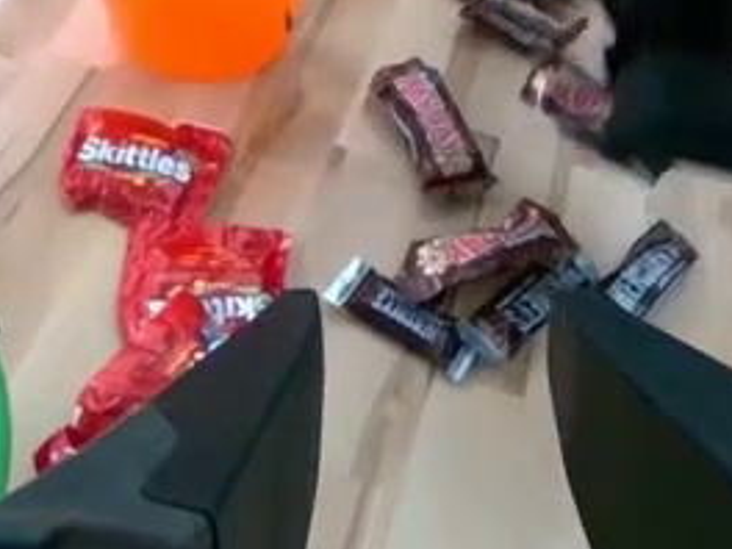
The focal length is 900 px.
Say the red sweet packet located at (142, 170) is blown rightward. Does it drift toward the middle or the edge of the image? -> The middle
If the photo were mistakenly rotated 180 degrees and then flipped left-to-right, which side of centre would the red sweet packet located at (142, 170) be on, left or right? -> Left
